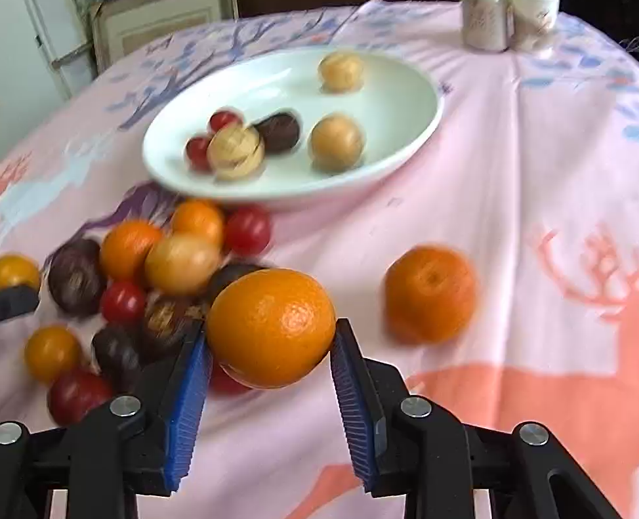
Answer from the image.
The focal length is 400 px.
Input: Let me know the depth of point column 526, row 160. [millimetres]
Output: 273 mm
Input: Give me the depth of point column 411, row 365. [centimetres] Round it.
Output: 18 cm
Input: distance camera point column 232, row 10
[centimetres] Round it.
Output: 114 cm
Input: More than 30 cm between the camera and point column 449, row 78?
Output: Yes
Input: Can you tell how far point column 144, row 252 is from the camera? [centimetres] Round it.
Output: 22 cm
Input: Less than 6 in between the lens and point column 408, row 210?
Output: No
